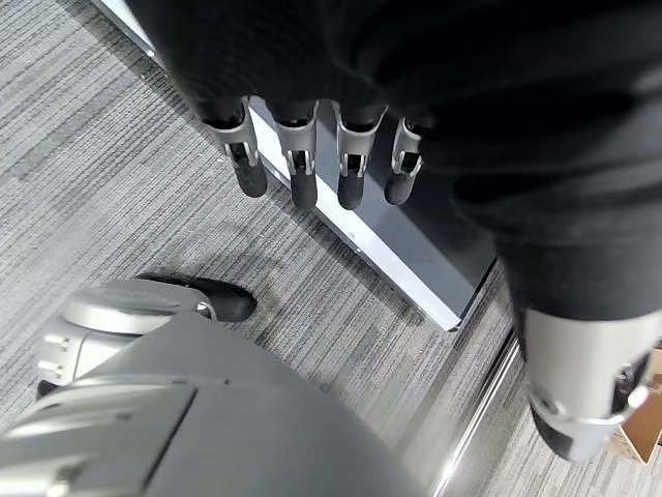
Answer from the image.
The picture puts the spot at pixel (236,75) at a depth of 0.073 m.
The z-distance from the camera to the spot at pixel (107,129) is 0.481 m.
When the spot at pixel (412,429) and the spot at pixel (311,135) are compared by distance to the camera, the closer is the spot at pixel (311,135).
